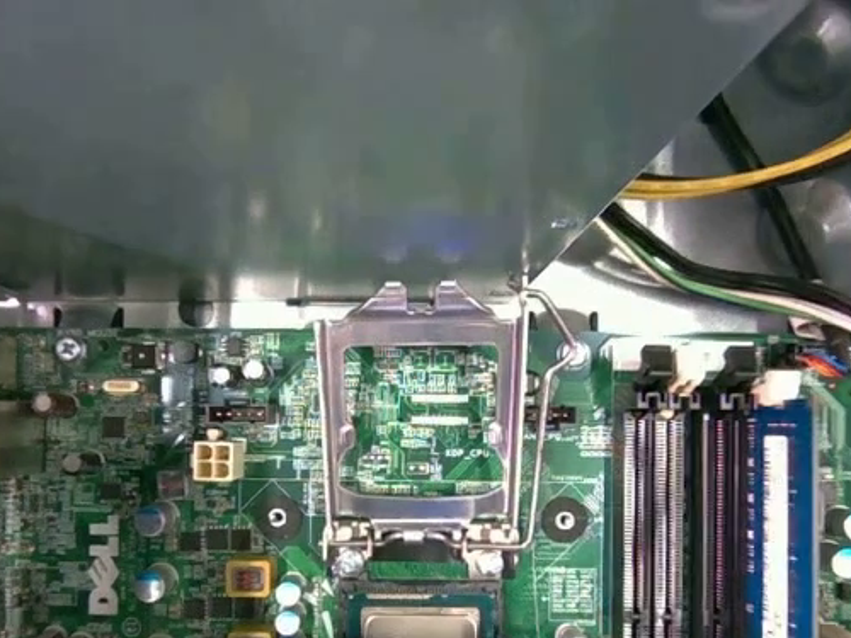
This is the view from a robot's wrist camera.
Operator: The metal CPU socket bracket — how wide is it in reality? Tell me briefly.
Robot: About 0.048 metres, judging by the image.
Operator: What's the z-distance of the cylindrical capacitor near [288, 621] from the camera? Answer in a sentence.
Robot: I'd say 0.169 metres.
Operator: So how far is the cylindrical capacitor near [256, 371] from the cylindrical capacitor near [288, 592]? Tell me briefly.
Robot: Estimated: 0.056 metres.
